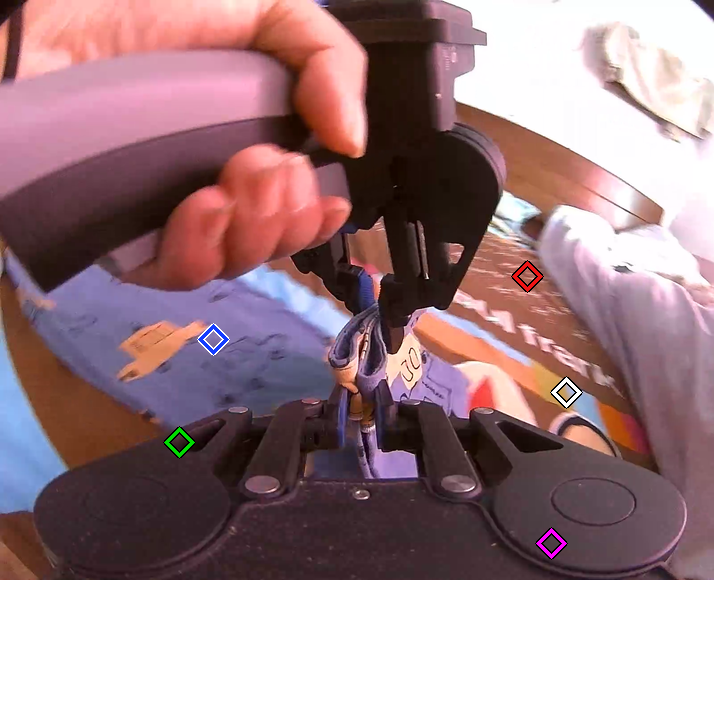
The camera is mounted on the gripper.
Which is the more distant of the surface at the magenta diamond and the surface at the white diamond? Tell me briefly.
The surface at the white diamond is more distant.
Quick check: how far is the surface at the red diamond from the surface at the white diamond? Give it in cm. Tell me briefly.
approx 49.5 centimeters
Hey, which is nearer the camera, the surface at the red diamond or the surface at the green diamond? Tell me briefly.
I'd say the surface at the green diamond.
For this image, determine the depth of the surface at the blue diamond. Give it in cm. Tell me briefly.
That's 25.6 centimeters.
